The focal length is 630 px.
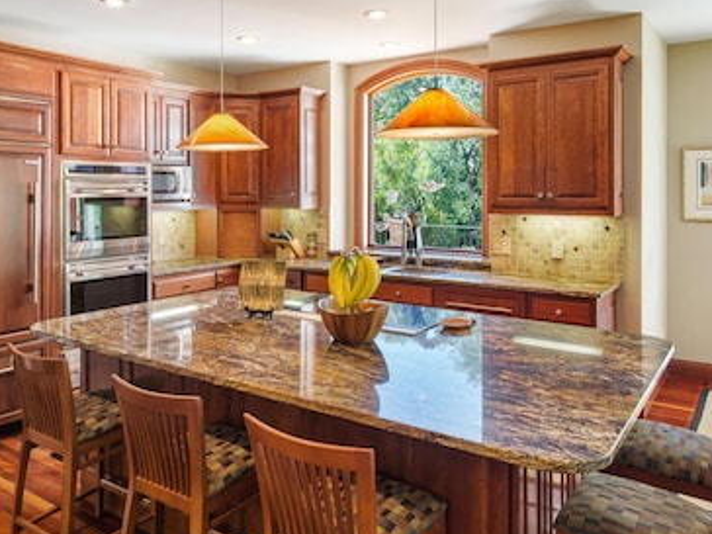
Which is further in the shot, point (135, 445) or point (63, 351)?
point (63, 351)

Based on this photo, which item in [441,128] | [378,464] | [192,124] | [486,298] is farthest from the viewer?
[192,124]

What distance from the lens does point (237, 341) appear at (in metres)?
2.52

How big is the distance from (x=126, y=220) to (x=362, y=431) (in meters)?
2.91

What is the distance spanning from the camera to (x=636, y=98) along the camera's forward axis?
4363 millimetres

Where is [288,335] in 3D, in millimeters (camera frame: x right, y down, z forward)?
(-286, 280, 2642)

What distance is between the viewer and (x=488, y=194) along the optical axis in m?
4.71

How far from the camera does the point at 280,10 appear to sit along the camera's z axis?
13.0 feet

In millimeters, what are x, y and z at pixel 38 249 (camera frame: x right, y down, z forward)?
(-1985, -111, 3810)

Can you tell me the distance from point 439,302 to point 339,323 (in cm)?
227

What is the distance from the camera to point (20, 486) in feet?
8.31

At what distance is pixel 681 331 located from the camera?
538cm

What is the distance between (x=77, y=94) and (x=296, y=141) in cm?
197

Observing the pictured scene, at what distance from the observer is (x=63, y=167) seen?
3914mm

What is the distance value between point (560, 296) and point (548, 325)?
1318mm

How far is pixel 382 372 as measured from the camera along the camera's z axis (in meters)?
2.13

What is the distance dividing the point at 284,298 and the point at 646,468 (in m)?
1.82

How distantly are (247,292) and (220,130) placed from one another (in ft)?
2.68

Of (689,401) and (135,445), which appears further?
(689,401)

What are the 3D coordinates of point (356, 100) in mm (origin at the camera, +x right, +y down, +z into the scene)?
(0, -1543, 5785)

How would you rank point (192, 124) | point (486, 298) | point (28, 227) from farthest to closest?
point (192, 124), point (486, 298), point (28, 227)

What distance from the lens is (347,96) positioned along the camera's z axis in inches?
228
